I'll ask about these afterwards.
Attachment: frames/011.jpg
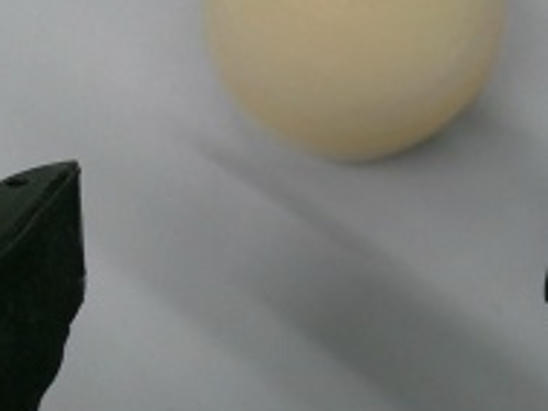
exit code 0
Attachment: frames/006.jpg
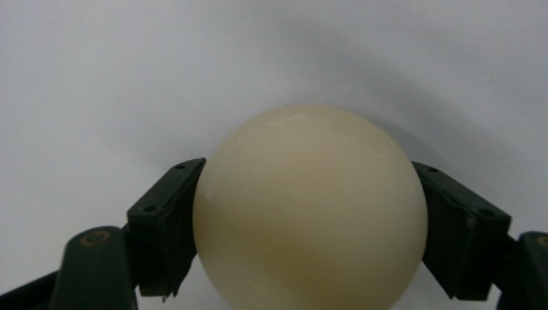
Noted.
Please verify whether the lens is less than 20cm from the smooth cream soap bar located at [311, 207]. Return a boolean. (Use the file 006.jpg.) True
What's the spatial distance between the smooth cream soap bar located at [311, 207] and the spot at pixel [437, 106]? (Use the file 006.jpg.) 6.7cm
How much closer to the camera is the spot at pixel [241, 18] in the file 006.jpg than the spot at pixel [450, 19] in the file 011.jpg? 3.4cm
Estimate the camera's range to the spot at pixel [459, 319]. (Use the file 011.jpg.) 14.6cm
